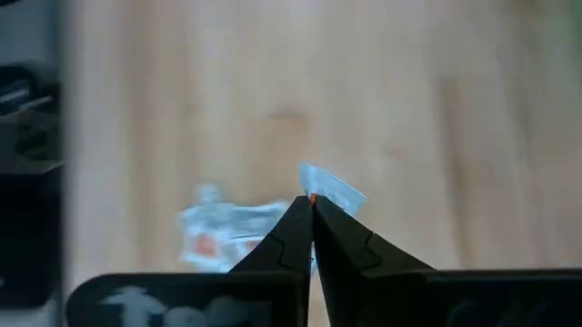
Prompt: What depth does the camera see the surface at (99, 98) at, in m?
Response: 0.273 m

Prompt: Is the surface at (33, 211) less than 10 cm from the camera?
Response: no

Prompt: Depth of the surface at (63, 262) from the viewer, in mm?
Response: 271 mm

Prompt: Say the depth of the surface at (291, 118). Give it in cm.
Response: 22.3 cm

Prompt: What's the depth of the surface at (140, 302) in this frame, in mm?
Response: 36 mm

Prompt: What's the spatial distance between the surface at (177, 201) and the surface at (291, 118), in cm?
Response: 11.5 cm

